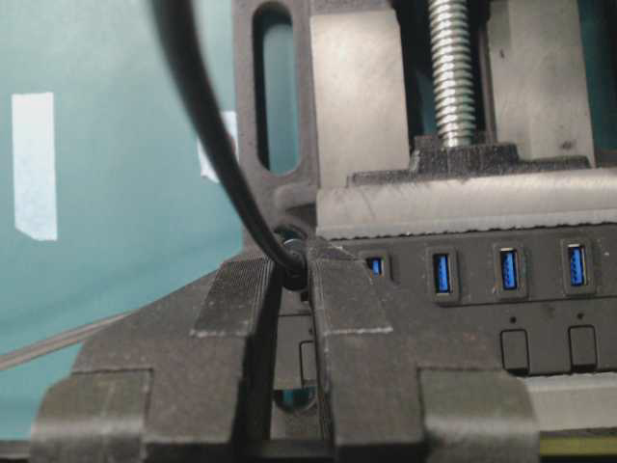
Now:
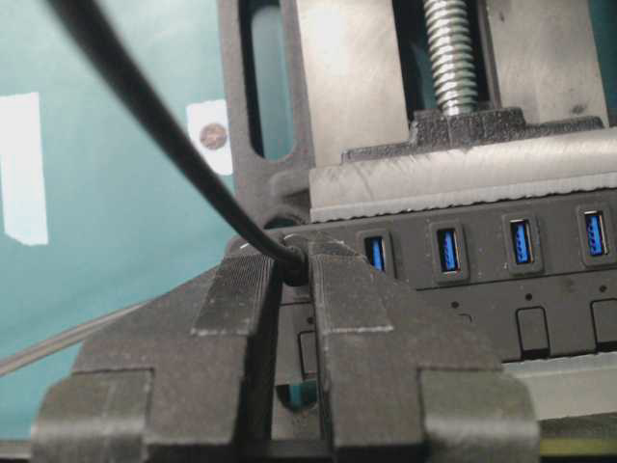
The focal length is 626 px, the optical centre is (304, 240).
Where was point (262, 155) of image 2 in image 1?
[268, 168]
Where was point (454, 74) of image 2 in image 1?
[455, 108]
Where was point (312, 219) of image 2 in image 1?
[317, 236]
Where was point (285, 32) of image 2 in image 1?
[296, 51]
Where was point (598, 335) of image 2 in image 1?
[573, 358]
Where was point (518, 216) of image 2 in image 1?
[507, 245]
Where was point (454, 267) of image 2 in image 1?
[447, 289]
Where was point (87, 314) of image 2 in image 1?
[92, 310]
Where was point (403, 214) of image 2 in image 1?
[402, 237]
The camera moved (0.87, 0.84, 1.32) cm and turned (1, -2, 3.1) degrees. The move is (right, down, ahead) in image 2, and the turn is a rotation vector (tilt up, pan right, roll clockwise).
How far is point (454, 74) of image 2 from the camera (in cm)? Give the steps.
Match in image 1: (455, 108)
Lens distortion: small
Corrected for the turn = (455, 108) rotated by (-1, 2, -3.1) degrees = (471, 110)
Parallax in y = 110 - 74 = 36 px
Pixels from centre = 110 - 240 = -130 px
Depth = (focal length · move down - pixels from centre · move ahead) / parallax = (626 · 0.84 - (-130) · 1.32) / 36 = (525.84 - (-171.6)) / 36 = 697.44 / 36 = 19.4 cm
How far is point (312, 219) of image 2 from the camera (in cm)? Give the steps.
Match in image 1: (317, 236)
Lens distortion: small
Corrected for the turn = (317, 236) rotated by (-1, 2, -3.1) degrees = (339, 246)
Parallax in x = 339 - 312 = 27 px
Pixels from centre = 339 - 304 = 35 px
Depth = (focal length · move right - pixels from centre · move ahead) / parallax = (626 · 0.87 - 35 · 1.32) / 27 = (544.62 - 46.2) / 27 = 498.42 / 27 = 18.5 cm
